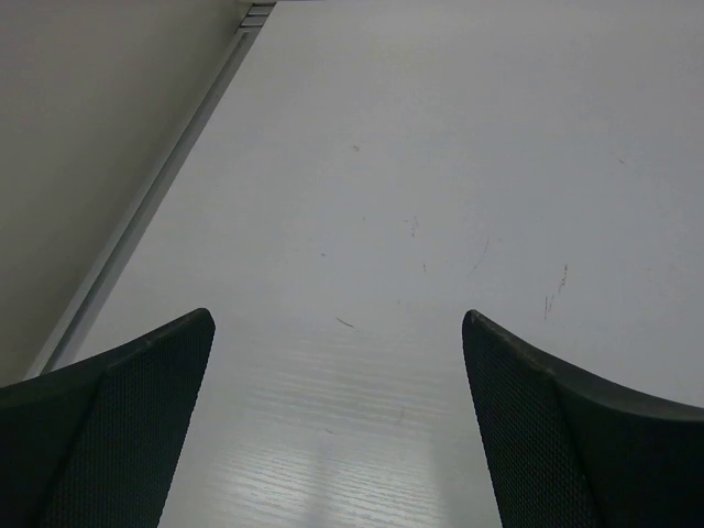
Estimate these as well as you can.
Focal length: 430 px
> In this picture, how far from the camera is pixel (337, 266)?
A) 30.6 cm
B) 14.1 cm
A) 30.6 cm
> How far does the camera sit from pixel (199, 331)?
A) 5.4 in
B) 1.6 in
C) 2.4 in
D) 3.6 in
A) 5.4 in
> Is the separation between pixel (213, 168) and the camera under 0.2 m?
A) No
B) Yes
A) No
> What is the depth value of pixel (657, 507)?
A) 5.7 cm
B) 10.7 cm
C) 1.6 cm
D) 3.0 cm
A) 5.7 cm
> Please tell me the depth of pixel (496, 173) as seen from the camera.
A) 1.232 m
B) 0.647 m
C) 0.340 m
C) 0.340 m
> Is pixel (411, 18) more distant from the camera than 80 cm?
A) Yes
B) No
B) No
